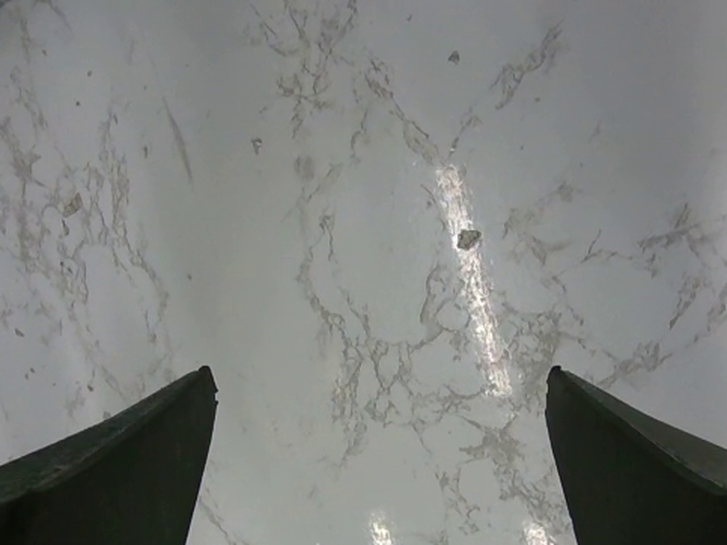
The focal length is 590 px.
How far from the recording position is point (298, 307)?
0.345 meters

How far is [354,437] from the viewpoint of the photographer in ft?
1.160

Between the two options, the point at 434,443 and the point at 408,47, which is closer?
the point at 408,47

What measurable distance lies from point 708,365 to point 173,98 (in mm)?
309

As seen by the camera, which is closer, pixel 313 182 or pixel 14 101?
pixel 313 182

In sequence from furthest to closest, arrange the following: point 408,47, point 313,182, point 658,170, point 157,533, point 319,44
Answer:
1. point 313,182
2. point 319,44
3. point 408,47
4. point 658,170
5. point 157,533

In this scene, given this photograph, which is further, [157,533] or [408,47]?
[408,47]

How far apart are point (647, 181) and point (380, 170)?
123 mm

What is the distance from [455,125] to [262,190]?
0.118m

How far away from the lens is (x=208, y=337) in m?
0.388

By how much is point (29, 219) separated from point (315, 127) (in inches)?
10.19

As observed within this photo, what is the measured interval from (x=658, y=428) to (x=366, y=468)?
0.277m

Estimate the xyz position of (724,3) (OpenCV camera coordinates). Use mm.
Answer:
(132, -98, 213)

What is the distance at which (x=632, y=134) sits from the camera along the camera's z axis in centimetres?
23.8

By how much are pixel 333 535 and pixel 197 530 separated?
0.133 metres

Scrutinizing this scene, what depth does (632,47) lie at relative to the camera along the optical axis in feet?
0.755

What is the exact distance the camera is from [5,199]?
0.446m

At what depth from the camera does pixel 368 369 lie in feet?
1.097

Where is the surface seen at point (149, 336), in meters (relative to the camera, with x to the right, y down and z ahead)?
(-0.149, 0.045, 0.415)

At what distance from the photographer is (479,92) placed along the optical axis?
263 mm

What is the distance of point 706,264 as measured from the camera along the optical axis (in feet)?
0.780

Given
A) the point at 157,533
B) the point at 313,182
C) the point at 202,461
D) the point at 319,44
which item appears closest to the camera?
the point at 157,533

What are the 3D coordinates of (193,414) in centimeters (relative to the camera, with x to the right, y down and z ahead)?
(-3.8, 3.2, 13.3)
